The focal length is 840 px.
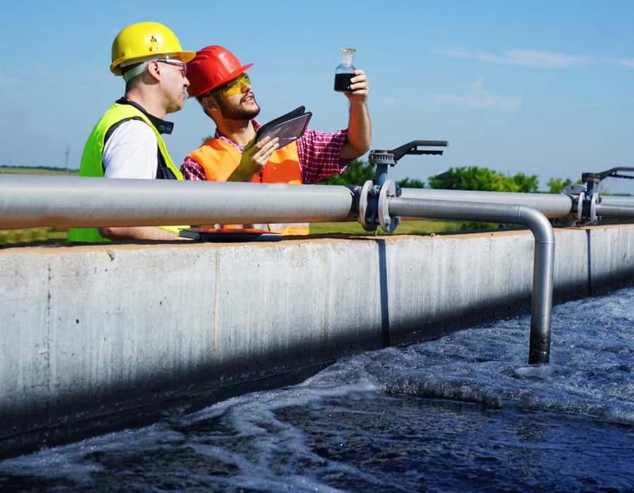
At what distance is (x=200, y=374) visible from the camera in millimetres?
3648

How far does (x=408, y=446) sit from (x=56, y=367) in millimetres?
1364

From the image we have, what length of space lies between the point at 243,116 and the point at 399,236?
116 cm

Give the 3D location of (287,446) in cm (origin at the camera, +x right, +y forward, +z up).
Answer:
(-11, 325, -77)

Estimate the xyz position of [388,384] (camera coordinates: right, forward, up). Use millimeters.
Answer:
(351, 4145, -679)

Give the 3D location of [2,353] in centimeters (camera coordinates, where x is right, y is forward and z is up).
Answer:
(-107, 288, -36)

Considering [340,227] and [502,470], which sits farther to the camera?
[340,227]

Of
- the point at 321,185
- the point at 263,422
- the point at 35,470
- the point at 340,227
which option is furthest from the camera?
the point at 340,227

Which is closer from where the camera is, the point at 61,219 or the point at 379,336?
the point at 61,219

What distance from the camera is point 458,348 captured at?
494 cm

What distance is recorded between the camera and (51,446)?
3064 millimetres

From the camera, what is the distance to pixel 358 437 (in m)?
3.38

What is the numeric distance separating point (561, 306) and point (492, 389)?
2920 millimetres

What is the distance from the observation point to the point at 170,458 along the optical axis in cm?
306

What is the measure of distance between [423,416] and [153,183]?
1549 millimetres

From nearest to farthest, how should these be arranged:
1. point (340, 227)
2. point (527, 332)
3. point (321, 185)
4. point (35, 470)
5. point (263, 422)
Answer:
point (35, 470) < point (263, 422) < point (321, 185) < point (527, 332) < point (340, 227)

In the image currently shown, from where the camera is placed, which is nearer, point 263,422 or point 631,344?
point 263,422

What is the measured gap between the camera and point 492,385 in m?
4.13

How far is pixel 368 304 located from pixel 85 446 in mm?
1897

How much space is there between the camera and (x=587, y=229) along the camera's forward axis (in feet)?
24.5

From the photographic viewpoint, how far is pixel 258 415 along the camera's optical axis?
360cm

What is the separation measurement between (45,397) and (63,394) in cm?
7

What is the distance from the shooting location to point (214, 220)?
12.9ft
